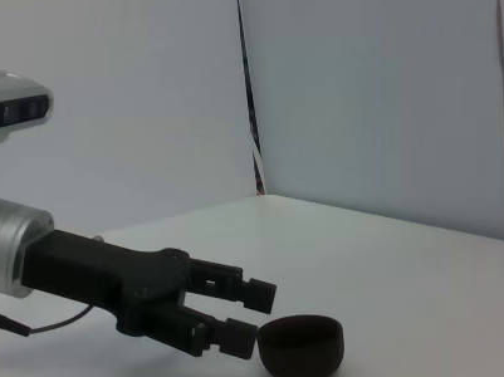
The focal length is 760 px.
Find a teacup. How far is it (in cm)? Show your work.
Position in the image: (302, 351)
Edge pixels: (259, 351), (343, 351)
Span in pixels = 343 − 259 = 84 px
Actual span ≈ 4.8 cm
Depth = focal length × actual span / span in pixels = 760 × 4.8 / 84 = 43.4 cm
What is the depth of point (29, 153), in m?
0.843
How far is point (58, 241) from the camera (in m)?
0.457
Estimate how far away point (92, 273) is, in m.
0.439
